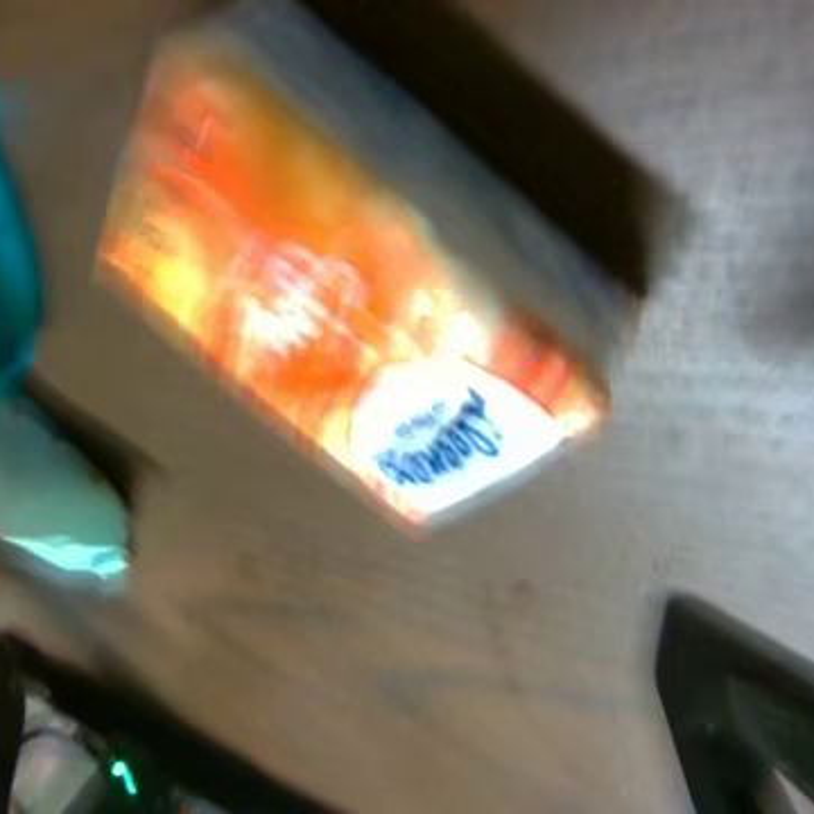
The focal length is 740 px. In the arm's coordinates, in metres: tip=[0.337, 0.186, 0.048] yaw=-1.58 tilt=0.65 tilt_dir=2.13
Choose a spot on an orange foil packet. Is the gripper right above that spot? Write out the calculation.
Orange foil packet: pixel (270, 247)
Spot straight below the gripper: (425, 513)
Offset right in the picture ≈ -0.028 m
Offset up in the picture ≈ 0.037 m
Picture right, in the arm's axes = (cos(yaw), sin(yaw)) = (cos(-1.58), sin(-1.58)) = (-0.009, -1.000)
Picture up, in the arm's axes = (-sin(yaw), cos(yaw)) = (1.000, -0.009)
Move = offset right × picture right + offset up × picture up = -0.028 × (-0.009, -1.000) + 0.037 × (1.000, -0.009) = (0.037, 0.028) m
Goal = tip + move = (0.337, 0.186) + (0.037, 0.028) = (0.374, 0.214) m
Length of the move = √(0.037² + 0.028²) = 0.046 m
Lined up (within 0.02 m)? 0.046 ≥ 0.02, so no
